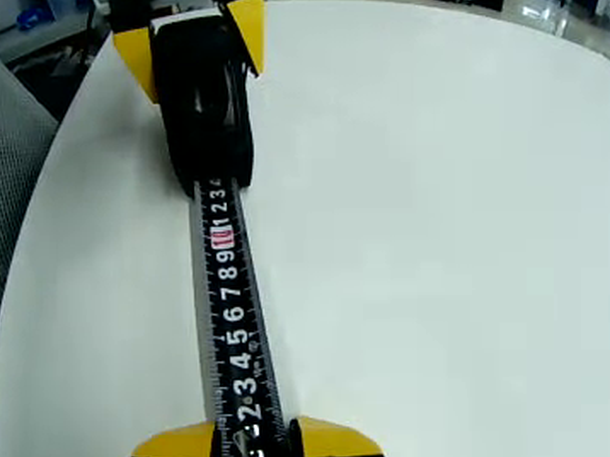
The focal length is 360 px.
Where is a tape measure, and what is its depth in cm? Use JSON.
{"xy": [251, 423], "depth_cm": 11.6}
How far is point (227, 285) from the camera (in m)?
0.152
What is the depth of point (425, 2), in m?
2.775
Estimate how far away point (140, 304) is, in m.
0.161
